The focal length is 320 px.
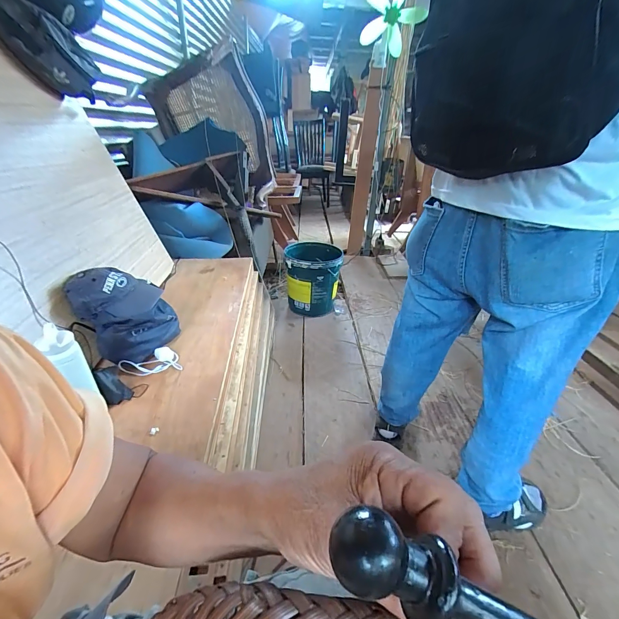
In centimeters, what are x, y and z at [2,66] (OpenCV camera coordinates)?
(-81.5, -64.5, 85.8)

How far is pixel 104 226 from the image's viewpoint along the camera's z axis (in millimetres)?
1058

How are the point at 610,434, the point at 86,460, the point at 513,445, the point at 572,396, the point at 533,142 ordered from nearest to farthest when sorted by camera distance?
the point at 86,460
the point at 533,142
the point at 513,445
the point at 610,434
the point at 572,396

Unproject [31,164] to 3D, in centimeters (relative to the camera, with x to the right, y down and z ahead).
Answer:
(-74.1, -38.6, 86.1)

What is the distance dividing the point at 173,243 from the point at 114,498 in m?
1.417

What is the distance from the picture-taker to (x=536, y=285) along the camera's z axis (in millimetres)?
557

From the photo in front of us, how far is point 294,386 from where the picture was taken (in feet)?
4.085

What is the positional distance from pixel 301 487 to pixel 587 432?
4.379 feet

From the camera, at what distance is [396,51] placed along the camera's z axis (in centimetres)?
212.1

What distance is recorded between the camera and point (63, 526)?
241 mm

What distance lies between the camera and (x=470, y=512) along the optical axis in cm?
15.1

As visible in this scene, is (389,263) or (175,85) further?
(389,263)

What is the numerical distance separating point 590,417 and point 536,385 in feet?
2.668

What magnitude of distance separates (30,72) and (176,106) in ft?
2.508

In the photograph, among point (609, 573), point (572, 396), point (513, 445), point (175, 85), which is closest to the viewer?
point (513, 445)

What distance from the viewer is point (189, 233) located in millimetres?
1531

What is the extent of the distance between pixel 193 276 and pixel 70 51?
77.9 centimetres

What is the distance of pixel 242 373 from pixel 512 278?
0.754 meters

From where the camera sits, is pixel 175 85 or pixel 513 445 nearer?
pixel 513 445

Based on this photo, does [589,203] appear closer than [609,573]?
Yes

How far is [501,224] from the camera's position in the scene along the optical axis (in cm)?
57.2

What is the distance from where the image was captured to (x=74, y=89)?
3.244 ft

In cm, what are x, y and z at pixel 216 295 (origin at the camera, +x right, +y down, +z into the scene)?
(-35.3, -5.2, 122.3)
